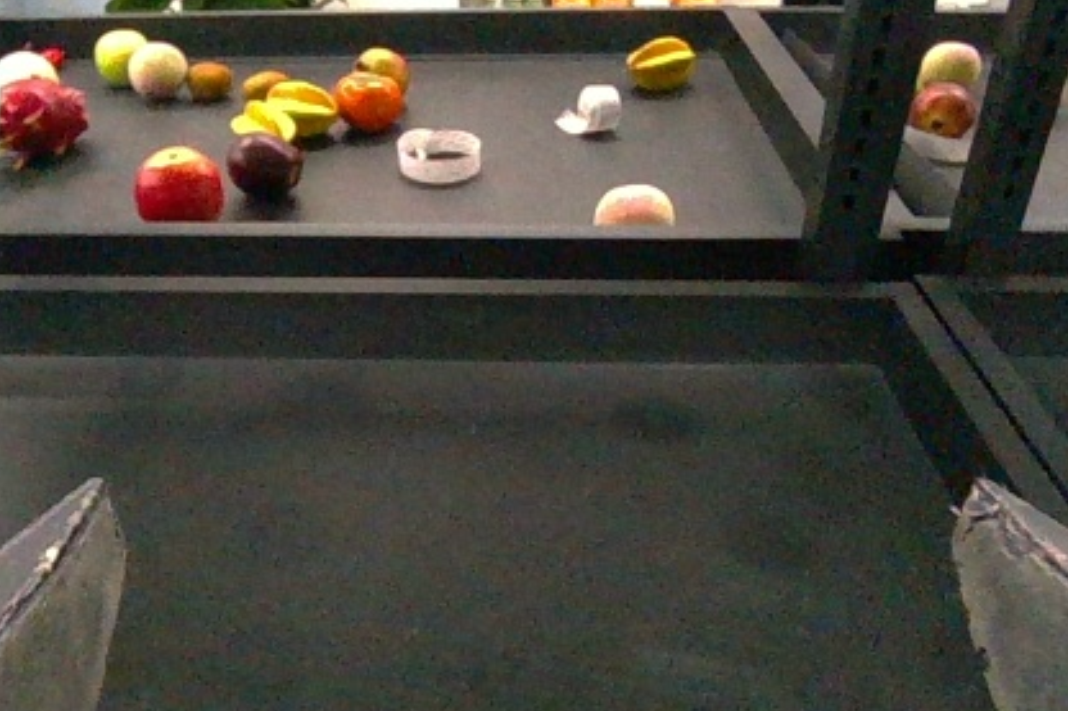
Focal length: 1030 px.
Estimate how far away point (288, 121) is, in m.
1.281
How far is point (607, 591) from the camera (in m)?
0.664
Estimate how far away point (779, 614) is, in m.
0.643
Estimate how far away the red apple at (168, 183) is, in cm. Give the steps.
Physical span: about 9.1 cm
Edge pixels: (134, 183), (222, 183)
Apparent span = 222 - 134 = 88 px
Depth = focal length * physical span / apparent span = 1030 * 9.1 / 88 = 106.5 cm
